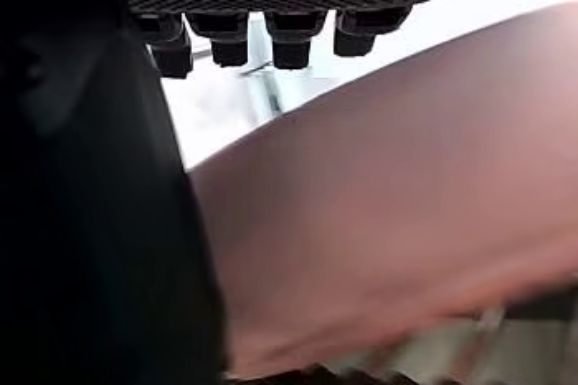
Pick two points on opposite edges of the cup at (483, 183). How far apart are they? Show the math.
Physical size: about 4.4 cm
Edges: (438, 47), (521, 294)
Size in pixels = sqrt((521 - 438)^2 + (294 - 47)^2) = 261 px
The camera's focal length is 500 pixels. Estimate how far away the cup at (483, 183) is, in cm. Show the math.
Depth = focal length * physical size / size in pixels = 500 * 4.4 / 261 = 8.4 cm
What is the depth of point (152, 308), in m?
0.062
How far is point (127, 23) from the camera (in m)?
0.068
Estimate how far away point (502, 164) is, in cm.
8.0
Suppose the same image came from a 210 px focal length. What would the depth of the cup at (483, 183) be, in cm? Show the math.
Depth = focal length * physical size / size in pixels = 210 * 4.4 / 261 = 3.5 cm
